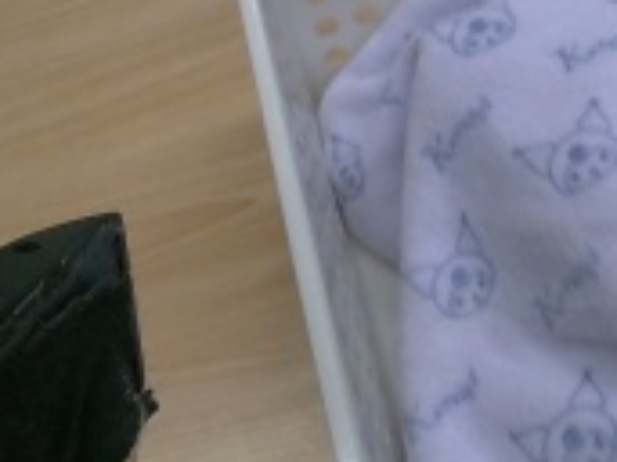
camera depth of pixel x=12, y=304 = 7.2 cm
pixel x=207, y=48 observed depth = 35.0 cm
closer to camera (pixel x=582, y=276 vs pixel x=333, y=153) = pixel x=582, y=276
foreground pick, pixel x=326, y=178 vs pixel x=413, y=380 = pixel x=413, y=380
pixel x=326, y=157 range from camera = 27.2 cm
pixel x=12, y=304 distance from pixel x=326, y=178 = 19.7 cm
